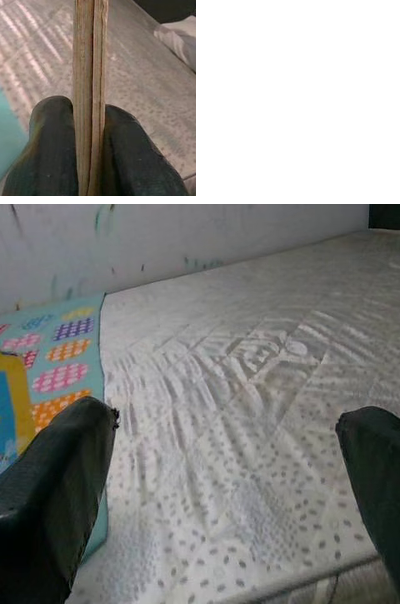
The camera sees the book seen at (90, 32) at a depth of 8 centimeters.
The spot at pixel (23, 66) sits 47 centimeters from the camera.
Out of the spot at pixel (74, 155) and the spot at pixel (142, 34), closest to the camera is the spot at pixel (74, 155).
